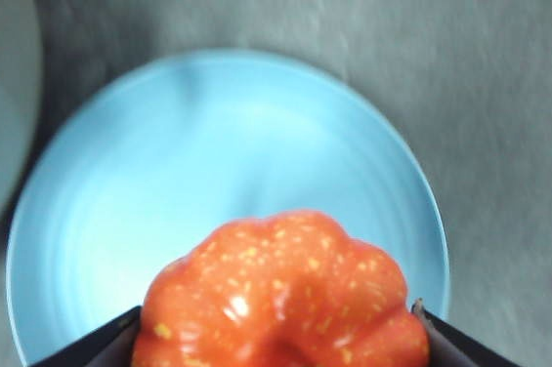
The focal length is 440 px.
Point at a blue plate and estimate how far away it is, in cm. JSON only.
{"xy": [201, 141], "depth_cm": 22.7}
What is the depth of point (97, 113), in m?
0.204
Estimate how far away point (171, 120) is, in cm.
22.1
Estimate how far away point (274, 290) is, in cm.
9.7
